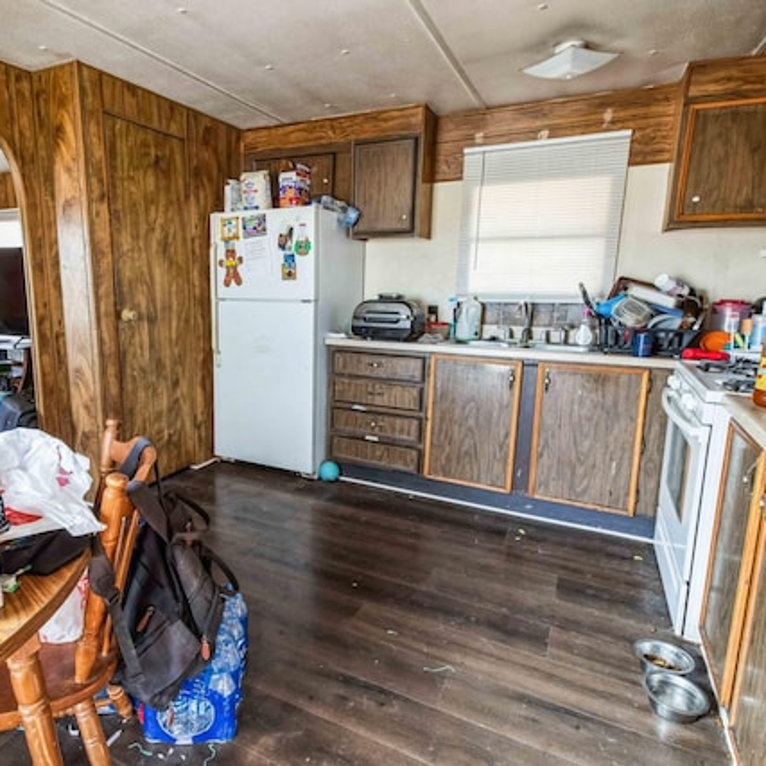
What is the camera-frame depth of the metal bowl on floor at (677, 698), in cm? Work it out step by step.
Edges: (647, 696), (709, 696)
Physical size across the line of sight ≈ 19.3 cm
Apparent size = 709 − 647 = 62 px
Focal length ≈ 540 px
Distance from the camera = focal length × physical size ÷ apparent size = 540 × 19.3 ÷ 62 = 168.1 cm
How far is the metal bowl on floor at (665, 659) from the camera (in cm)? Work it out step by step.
Edges: (635, 653), (695, 659)
Physical size across the line of sight ≈ 20.9 cm
Apparent size = √((695 − 635)² + (659 − 653)²) = 60 px
Distance from the camera = focal length × physical size ÷ apparent size = 540 × 20.9 ÷ 60 = 188.1 cm
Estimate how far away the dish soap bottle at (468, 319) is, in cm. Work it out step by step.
Edges: (470, 296), (467, 341)
Physical size across the line of sight ≈ 29.1 cm
Apparent size = √((470 − 467)² + (341 − 296)²) = 45 px
Distance from the camera = focal length × physical size ÷ apparent size = 540 × 29.1 ÷ 45 = 349.2 cm
